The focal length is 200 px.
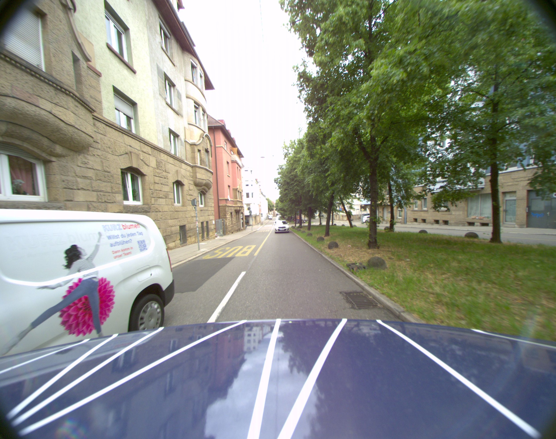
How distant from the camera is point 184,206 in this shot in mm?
13755

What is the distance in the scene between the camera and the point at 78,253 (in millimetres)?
1953

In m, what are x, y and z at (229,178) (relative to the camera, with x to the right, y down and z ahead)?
(-6.86, -5.97, 26.87)

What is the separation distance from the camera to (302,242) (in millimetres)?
14100

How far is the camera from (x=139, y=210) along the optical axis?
9.06 meters

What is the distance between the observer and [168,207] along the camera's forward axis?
38.0 feet

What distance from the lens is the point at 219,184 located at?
24449 mm

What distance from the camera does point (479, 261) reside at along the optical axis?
5.04m

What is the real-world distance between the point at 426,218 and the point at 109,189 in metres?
30.0

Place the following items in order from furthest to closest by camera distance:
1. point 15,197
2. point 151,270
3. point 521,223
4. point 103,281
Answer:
point 521,223 → point 15,197 → point 151,270 → point 103,281

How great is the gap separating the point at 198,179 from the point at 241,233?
46.1ft

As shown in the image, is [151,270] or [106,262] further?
[151,270]

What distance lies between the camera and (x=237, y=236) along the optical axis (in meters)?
23.0

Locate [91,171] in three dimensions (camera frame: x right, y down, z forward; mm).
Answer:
(-6568, -1754, 6818)

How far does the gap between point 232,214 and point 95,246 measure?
1033 inches

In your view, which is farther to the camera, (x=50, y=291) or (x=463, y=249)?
(x=463, y=249)

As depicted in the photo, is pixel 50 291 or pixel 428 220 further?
pixel 428 220

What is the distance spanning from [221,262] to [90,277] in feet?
22.1

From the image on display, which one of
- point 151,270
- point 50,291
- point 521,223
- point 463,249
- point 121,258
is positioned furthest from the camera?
point 521,223

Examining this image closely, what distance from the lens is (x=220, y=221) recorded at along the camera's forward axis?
22.4 m

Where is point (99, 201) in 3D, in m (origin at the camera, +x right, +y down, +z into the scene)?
(-6.52, -0.74, 7.10)

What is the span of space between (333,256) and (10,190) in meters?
10.0

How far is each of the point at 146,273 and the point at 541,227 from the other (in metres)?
23.3
